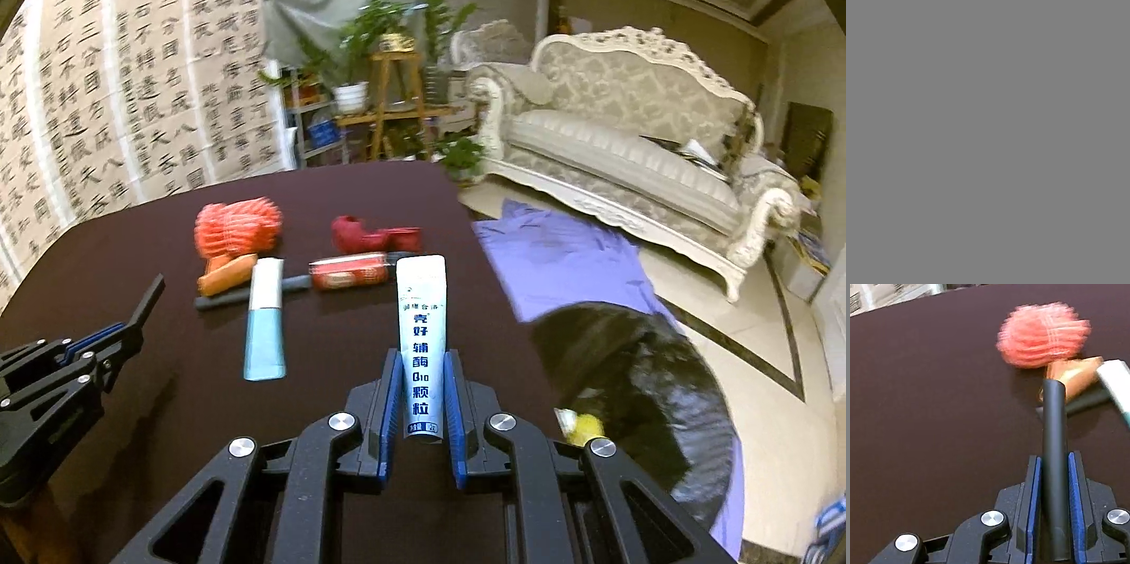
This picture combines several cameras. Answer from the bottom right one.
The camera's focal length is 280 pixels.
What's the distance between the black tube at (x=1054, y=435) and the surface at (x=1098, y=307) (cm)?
25.2
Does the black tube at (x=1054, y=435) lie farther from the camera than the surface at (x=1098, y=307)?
no
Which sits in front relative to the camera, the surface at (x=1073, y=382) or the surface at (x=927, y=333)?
surface at (x=1073, y=382)
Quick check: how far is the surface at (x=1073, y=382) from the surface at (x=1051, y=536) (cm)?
12.2
